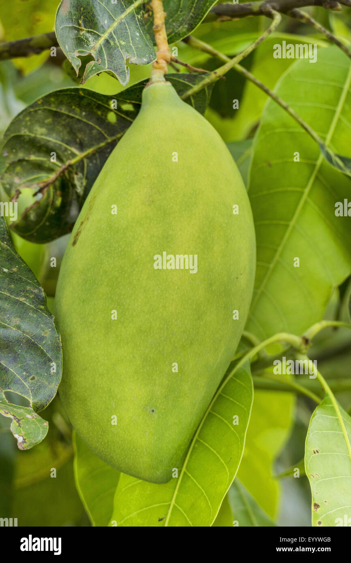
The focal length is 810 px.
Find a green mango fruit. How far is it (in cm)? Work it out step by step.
Pixel: (148, 302)
Opposite edges: (125, 471), (170, 85)
Size in the image = √((170 - 125)² + (471 - 85)²) = 389 px
Physical size ≈ 13.4 cm
Depth = focal length · physical size / size in the image = 810 · 13.4 / 389 = 27.9 cm
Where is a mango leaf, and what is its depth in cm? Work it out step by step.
Pixel: (196, 467)
Opposite edges: (144, 525), (252, 387)
Size in the image = √((252 - 144)² + (525 - 387)²) = 175 px
Physical size ≈ 6.8 cm
Depth = focal length · physical size / size in the image = 810 · 6.8 / 175 = 31.5 cm
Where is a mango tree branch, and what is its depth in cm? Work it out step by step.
Pixel: (247, 76)
Opposite edges: (184, 40), (324, 143)
Size in the image = √((324 - 184)² + (143 - 40)²) = 174 px
Physical size ≈ 7.3 cm
Depth = focal length · physical size / size in the image = 810 · 7.3 / 174 = 34.0 cm
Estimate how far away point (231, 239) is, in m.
0.28
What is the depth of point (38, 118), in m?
0.33
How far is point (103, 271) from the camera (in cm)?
27.7
